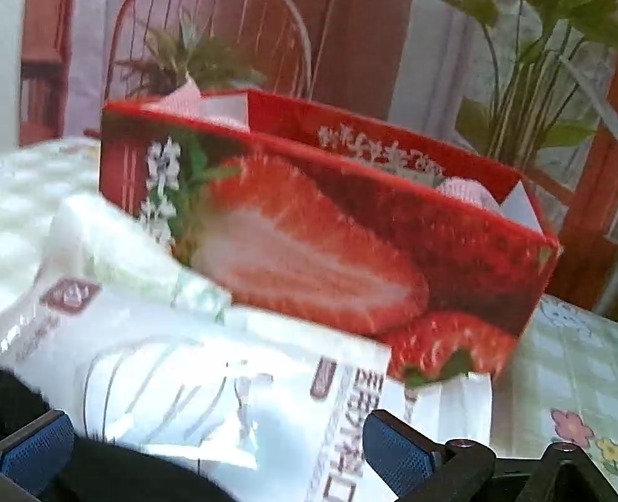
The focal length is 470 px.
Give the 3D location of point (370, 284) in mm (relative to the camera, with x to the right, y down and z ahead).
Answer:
(38, 19, 284)

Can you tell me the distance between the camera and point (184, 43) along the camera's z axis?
2.334 feet

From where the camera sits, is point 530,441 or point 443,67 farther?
point 443,67

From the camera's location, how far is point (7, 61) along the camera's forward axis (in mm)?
979

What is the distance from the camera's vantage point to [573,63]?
1.729ft

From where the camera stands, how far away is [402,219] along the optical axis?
0.866 feet

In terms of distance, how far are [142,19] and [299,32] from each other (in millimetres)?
303

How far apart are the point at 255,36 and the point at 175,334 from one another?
1.890 feet

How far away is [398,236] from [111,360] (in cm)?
16.8

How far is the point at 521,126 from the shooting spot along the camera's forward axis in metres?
0.595

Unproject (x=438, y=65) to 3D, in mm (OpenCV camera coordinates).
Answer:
(185, -256, 604)

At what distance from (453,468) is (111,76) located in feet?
2.950

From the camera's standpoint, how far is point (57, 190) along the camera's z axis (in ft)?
1.547

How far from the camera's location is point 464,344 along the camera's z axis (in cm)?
27.4

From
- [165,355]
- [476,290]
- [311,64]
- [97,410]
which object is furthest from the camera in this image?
[311,64]

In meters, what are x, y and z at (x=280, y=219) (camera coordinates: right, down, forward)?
(-0.017, -0.019, 0.291)

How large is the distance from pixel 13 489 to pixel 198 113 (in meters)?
0.394

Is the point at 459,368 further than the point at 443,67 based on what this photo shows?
No

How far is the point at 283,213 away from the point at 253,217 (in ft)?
0.068

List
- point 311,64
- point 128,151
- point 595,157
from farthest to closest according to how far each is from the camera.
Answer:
1. point 311,64
2. point 595,157
3. point 128,151

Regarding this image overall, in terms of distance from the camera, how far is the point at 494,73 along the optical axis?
58.3cm

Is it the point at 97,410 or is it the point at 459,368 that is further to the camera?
the point at 459,368

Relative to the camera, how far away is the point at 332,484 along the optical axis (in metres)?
0.187
